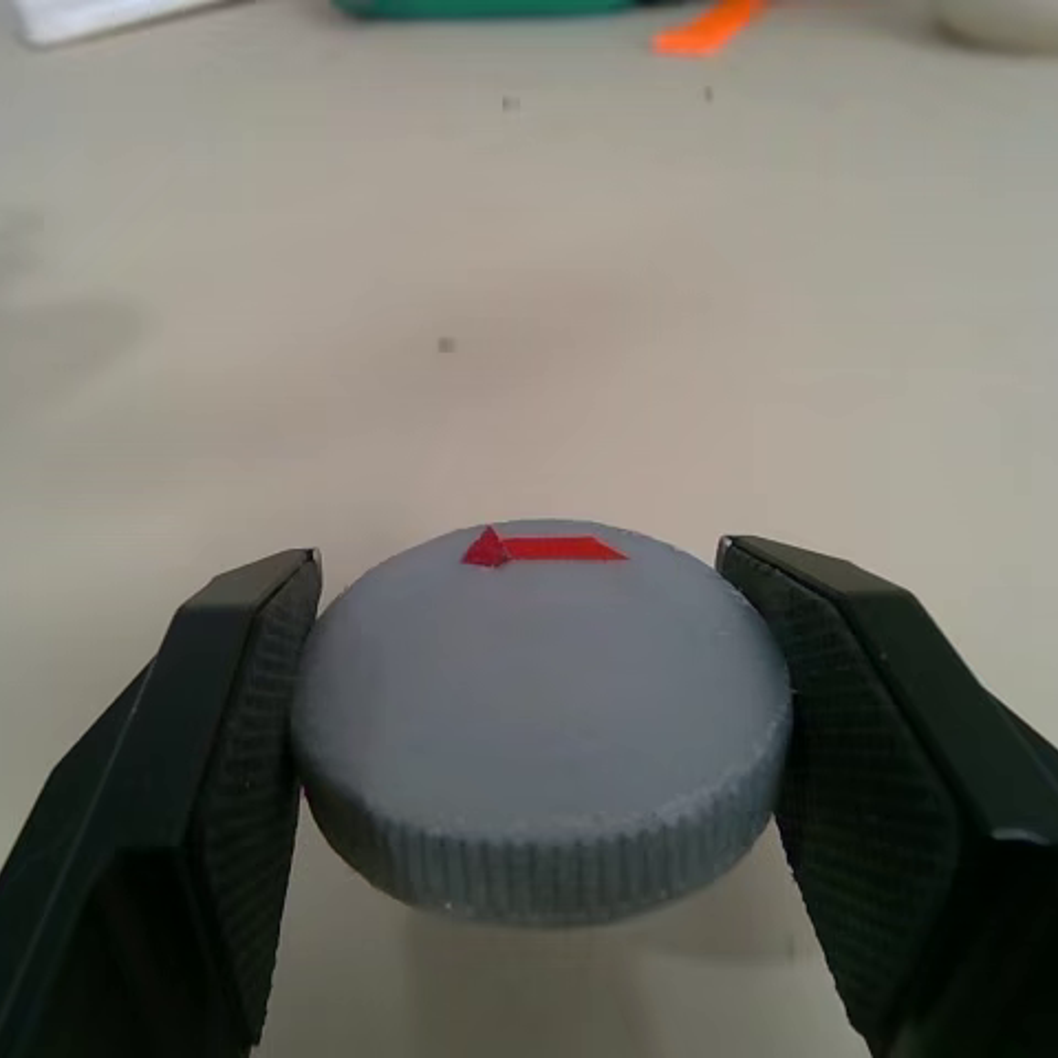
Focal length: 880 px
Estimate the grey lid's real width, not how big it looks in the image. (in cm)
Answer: 4.4 cm
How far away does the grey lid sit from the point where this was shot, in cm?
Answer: 7.4 cm
